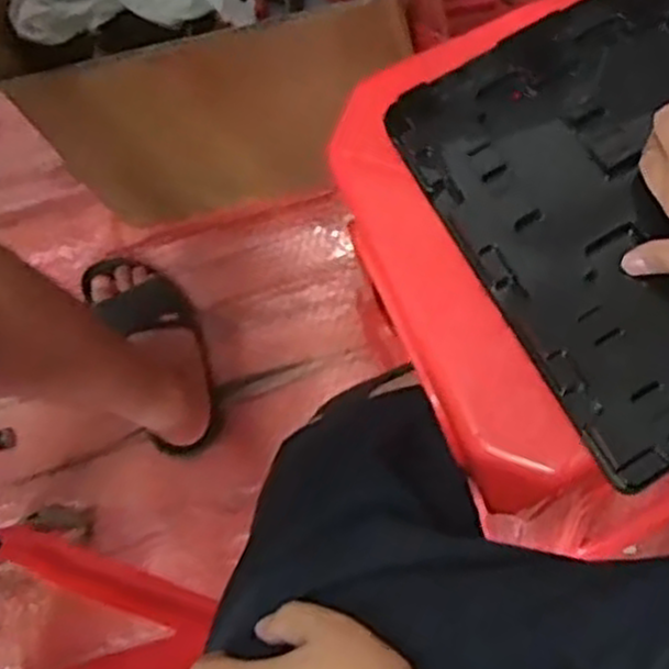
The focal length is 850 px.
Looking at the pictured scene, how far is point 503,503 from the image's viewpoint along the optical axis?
1.725 ft

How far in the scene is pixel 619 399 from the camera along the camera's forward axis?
0.45 metres

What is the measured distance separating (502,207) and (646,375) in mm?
133

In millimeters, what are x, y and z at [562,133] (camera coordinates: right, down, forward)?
(144, -127, 513)

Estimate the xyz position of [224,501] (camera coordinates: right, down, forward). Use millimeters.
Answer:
(-117, 190, 1027)

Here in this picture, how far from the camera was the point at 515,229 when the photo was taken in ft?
1.63

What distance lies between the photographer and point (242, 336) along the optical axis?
1072 mm

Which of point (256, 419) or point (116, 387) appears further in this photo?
point (256, 419)

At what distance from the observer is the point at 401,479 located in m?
0.55

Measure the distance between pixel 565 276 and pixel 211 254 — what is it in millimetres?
691

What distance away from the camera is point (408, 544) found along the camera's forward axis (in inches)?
19.44

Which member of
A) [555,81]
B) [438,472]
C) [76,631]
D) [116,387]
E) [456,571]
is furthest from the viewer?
[76,631]

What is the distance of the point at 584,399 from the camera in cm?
45.9

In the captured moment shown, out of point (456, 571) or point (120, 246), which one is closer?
point (456, 571)

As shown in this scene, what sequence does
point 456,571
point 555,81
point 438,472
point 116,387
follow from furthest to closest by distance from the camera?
1. point 116,387
2. point 438,472
3. point 555,81
4. point 456,571

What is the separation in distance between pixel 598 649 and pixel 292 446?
370 mm

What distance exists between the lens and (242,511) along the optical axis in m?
1.03

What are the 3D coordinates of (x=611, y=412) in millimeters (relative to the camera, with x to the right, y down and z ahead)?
(154, 43, 452)

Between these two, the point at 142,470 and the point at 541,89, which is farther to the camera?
the point at 142,470

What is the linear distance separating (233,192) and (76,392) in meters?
0.29

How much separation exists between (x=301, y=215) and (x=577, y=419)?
0.67 m

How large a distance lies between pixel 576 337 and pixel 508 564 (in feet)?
0.44

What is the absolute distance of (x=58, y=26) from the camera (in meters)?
0.89
